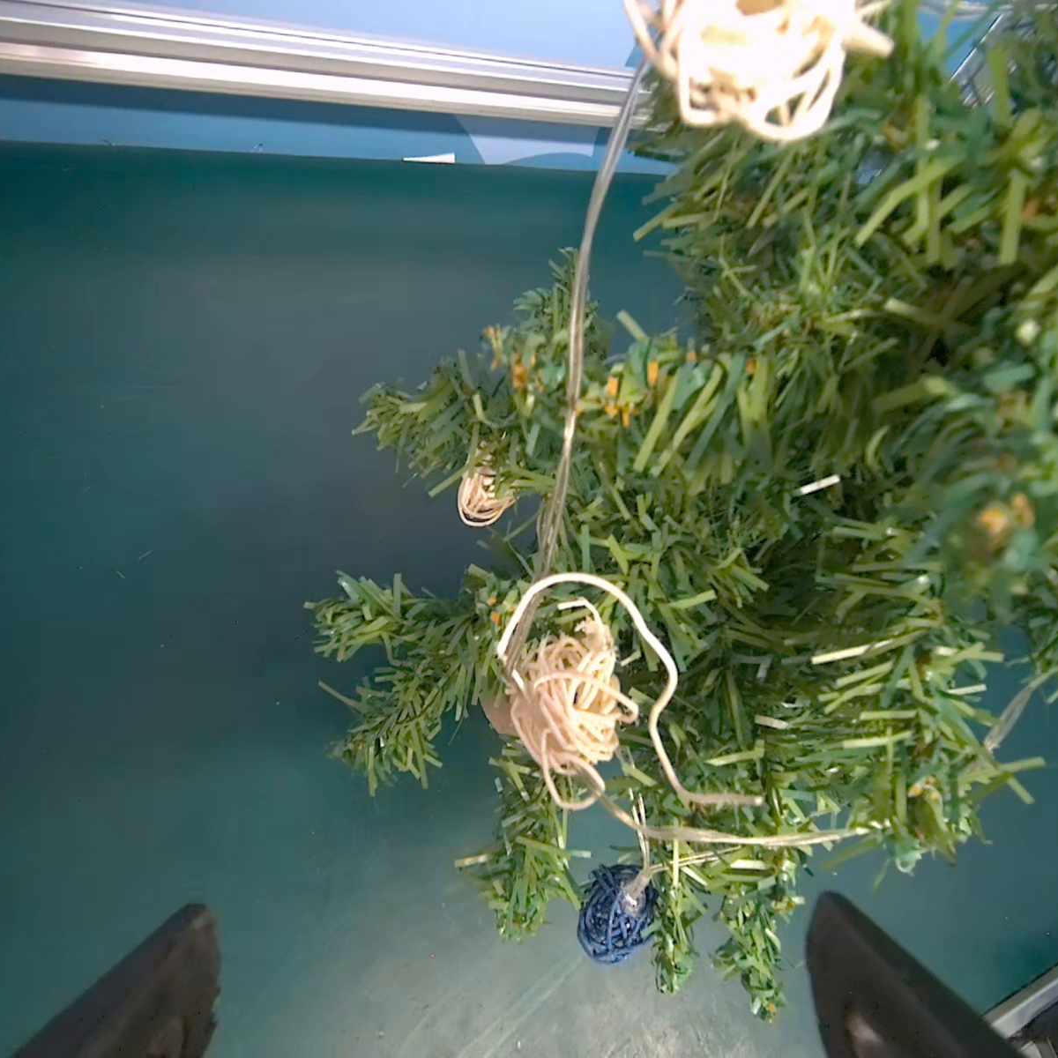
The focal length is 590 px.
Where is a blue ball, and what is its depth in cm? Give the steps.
Pixel: (617, 920)
Opposite edges: (581, 907), (652, 920)
Size in pixels = √((652 - 581)² + (920 - 907)²) = 72 px
Real size ≈ 2.5 cm
Distance = focal length × real size / size in pixels = 590 × 2.5 / 72 = 20.5 cm
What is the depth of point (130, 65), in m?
0.380
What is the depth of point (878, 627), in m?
0.141
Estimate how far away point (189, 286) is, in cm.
40.2
